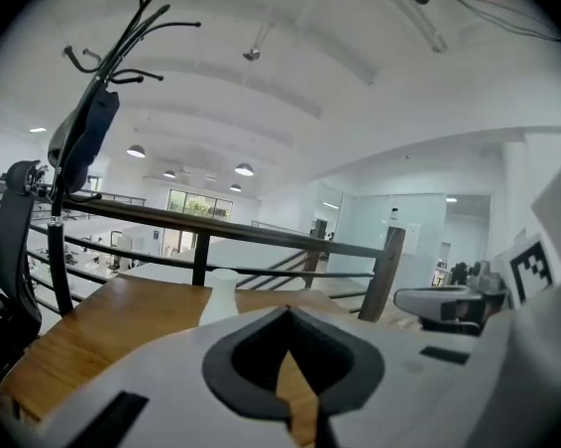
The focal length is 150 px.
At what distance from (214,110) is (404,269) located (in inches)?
230.96

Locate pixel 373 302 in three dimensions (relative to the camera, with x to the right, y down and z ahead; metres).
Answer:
(0.947, 0.797, 1.262)

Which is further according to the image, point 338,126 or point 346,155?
point 338,126

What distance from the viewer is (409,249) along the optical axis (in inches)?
103.00

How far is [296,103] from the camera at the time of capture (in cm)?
287.1

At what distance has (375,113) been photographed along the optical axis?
167.7 centimetres

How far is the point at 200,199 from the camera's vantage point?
544.4 cm

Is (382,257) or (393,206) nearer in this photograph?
(382,257)

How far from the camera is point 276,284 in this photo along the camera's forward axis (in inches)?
91.82

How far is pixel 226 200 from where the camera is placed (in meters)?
5.630

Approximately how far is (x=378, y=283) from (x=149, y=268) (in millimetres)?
2569

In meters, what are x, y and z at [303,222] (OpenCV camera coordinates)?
(0.566, -0.039, 3.611)

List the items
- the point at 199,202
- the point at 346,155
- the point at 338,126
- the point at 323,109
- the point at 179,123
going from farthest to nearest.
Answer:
the point at 199,202
the point at 179,123
the point at 323,109
the point at 338,126
the point at 346,155

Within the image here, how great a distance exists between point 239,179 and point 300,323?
20.010 ft

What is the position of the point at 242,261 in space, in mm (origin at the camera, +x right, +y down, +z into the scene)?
(-577, 558, 2180)

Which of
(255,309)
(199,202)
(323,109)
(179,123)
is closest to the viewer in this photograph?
(255,309)

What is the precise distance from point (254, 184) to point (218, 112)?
2.900m

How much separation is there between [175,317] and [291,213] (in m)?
3.713

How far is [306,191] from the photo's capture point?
359.8 cm

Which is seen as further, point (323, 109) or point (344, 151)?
point (323, 109)

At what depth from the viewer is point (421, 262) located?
2321mm

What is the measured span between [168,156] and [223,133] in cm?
294.4

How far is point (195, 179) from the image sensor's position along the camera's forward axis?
541.0 cm
